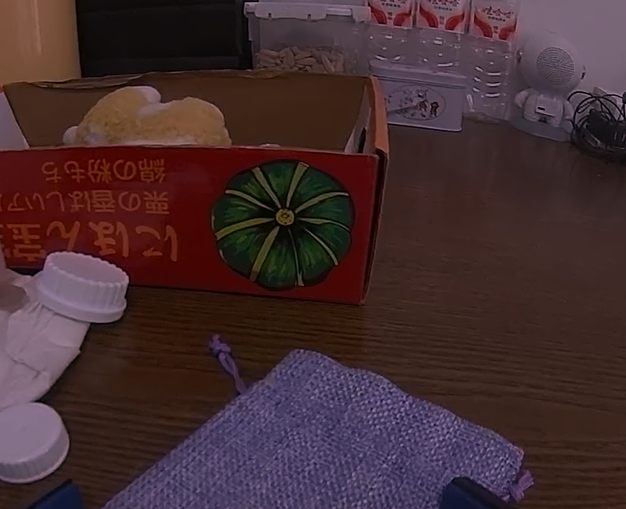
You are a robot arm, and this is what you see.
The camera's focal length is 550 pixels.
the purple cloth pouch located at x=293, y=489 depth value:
14.9 centimetres
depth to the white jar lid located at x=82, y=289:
20.7 centimetres
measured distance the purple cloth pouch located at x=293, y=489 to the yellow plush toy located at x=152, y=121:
21.2 centimetres
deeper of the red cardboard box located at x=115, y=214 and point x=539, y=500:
the red cardboard box located at x=115, y=214
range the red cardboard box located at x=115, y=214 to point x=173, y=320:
5.4 centimetres
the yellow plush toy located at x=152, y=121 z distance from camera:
28.5 centimetres
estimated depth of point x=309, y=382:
18.4 centimetres
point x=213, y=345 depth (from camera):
21.4 centimetres
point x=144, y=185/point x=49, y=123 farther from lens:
point x=49, y=123
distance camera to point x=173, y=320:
23.0 centimetres
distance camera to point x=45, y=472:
14.8 centimetres
